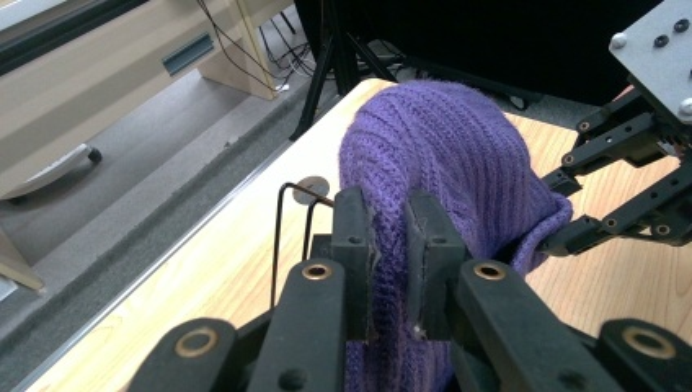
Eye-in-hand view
The range from the camera to the spot at pixel 79,280 is 117.6 cm.
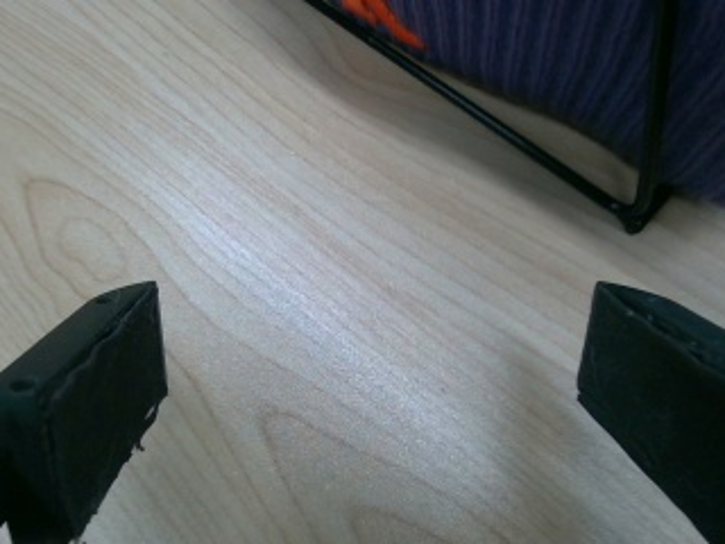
The range from the camera to the spot at pixel 309,41 is 15.9 cm.
